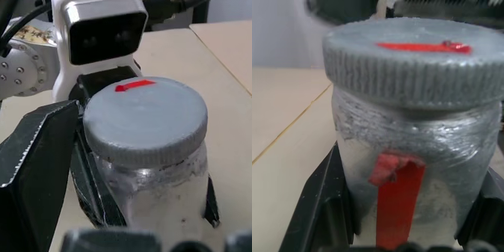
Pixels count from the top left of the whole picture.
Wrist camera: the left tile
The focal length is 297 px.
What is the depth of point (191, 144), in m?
0.10
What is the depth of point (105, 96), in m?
0.12
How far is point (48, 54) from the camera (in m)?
0.23
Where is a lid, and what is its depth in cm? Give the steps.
Pixel: (144, 119)
Edges: (84, 124), (207, 120)
Size in pixels = √((207 - 84)² + (124 - 120)²) = 123 px
Physical size ≈ 4.3 cm
Depth = focal length × physical size / size in pixels = 297 × 4.3 / 123 = 10.4 cm
